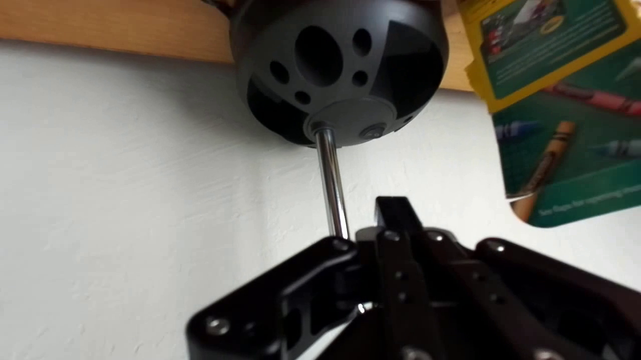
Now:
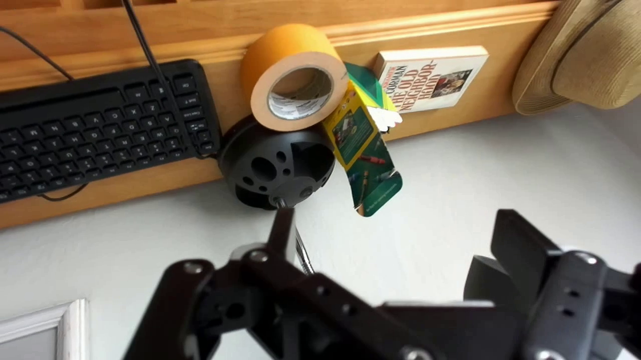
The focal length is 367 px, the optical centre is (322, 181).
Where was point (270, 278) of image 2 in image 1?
on the gripper
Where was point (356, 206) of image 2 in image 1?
[513, 194]
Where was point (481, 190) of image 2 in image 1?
hidden
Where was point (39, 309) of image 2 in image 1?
out of view
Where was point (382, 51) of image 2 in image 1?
out of view
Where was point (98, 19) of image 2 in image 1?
out of view
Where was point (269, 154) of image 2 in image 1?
[341, 28]
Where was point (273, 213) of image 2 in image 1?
[295, 149]
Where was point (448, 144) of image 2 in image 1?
hidden
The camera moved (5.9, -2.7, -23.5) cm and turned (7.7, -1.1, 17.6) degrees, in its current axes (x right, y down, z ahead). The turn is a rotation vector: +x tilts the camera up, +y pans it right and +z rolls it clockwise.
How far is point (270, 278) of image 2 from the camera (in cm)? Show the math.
Same point in image 1: it moves with the camera, so can't triangulate
Depth by eye ≈ 10.4 cm
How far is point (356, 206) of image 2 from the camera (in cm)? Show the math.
Same point in image 1: (513, 194)
Lens distortion: small
Without the rotation = (513, 194) rotated by (-7.7, 1.1, -17.6) degrees = (525, 183)
Shift in x = 525 − 356 = 169 px
Pixels from centre = 525 − 322 = 203 px
Depth = (focal length × move right − pixels from centre × move ahead) / shift = (367 × 5.9 − 203 × (-23.5)) / 169 = (2165.3 − (-4770.5)) / 169 = 6935.8 / 169 = 41.0 cm
